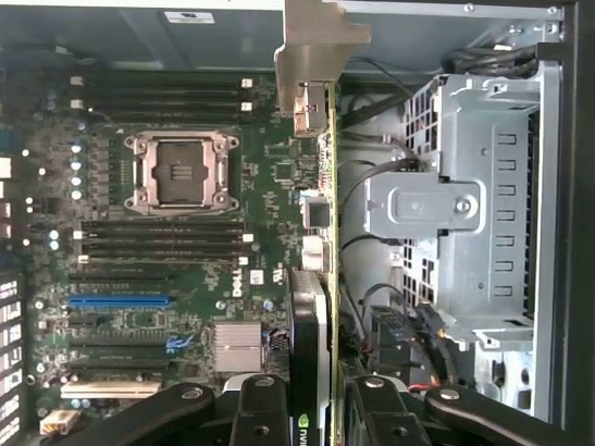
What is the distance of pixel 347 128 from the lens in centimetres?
40.7

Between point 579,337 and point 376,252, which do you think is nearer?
point 579,337

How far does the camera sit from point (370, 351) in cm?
35.8

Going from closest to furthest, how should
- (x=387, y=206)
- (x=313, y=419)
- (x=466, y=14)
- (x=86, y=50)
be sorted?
(x=313, y=419), (x=466, y=14), (x=387, y=206), (x=86, y=50)

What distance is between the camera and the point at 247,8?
239 millimetres

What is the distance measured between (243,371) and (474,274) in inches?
8.62

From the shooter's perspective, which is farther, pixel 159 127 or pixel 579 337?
pixel 159 127

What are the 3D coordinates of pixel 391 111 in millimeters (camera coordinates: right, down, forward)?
(90, -107, 412)

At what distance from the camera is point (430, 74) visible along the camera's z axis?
384 mm

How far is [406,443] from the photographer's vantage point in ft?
0.259

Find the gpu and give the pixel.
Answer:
[317, 282]

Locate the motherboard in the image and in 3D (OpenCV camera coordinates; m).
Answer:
[163, 227], at (-0.121, 0.004, 0.385)

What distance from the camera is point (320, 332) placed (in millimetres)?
129

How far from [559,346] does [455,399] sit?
200 millimetres

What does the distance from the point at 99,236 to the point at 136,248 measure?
0.034 meters

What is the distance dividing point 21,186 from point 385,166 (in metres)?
0.317

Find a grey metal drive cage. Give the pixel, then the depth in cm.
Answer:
[469, 207], 31.8 cm

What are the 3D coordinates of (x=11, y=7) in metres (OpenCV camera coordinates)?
(-0.166, -0.125, 0.243)

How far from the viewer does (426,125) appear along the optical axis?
1.138 feet

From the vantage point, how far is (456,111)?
1.027ft
